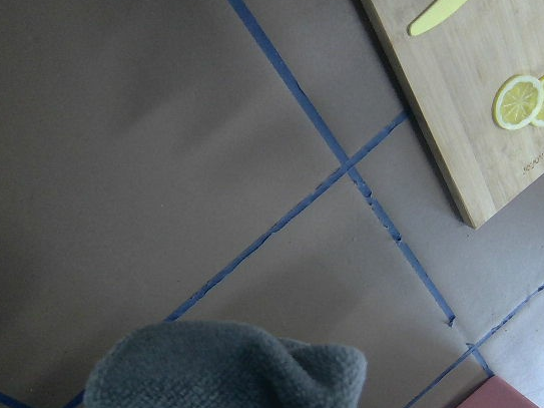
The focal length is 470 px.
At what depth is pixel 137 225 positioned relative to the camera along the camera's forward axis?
0.417 m

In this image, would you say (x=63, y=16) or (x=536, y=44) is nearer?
(x=63, y=16)

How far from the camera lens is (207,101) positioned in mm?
397

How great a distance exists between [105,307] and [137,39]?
0.788 ft

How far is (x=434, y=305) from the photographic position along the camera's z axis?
1.980ft

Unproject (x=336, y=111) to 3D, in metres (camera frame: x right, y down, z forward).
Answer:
(0.061, -0.087, 0.443)

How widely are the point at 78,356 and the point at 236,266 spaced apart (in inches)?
6.82

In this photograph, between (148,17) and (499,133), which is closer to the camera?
(148,17)

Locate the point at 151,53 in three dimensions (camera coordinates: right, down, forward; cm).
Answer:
(-9.3, -11.7, 36.8)

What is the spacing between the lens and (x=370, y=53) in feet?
1.420

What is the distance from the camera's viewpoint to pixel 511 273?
635 millimetres

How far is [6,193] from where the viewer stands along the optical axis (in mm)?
369

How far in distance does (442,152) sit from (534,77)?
0.421 feet

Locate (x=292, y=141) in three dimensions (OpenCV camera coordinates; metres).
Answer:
(0.019, -0.058, 0.439)

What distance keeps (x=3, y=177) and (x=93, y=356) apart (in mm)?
193

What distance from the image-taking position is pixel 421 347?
0.629m

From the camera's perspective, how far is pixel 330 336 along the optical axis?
0.557m

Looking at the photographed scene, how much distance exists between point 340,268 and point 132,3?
1.085 feet

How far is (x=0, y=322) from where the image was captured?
40.8 centimetres

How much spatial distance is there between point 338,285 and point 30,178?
329 millimetres

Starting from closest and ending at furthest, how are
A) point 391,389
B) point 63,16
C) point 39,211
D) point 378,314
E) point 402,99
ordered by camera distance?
point 63,16, point 39,211, point 402,99, point 378,314, point 391,389

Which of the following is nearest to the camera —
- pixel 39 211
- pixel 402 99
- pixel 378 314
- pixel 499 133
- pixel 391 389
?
pixel 39 211

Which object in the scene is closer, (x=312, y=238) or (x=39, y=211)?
(x=39, y=211)
